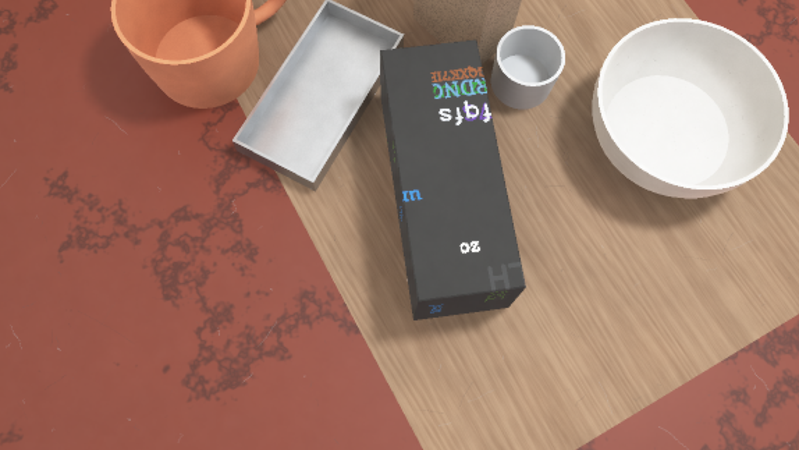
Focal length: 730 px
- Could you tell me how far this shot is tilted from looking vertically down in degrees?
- ~17°
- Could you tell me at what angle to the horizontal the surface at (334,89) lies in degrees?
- ~0°
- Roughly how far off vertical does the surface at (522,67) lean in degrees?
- ~90°
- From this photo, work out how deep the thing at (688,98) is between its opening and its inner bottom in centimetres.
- ~4 centimetres
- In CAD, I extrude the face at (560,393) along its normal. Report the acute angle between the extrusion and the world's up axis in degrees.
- ~0°
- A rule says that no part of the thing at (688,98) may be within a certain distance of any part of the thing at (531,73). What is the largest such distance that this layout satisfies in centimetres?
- ~2 centimetres
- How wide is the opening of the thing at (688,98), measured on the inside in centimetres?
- ~11 centimetres
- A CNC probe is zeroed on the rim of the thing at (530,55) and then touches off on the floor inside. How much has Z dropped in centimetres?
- ~3 centimetres
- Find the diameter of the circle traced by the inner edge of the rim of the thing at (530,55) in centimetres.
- ~4 centimetres
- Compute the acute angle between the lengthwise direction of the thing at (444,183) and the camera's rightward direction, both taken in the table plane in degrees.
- ~82°
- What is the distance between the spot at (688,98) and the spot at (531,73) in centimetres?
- ~11 centimetres
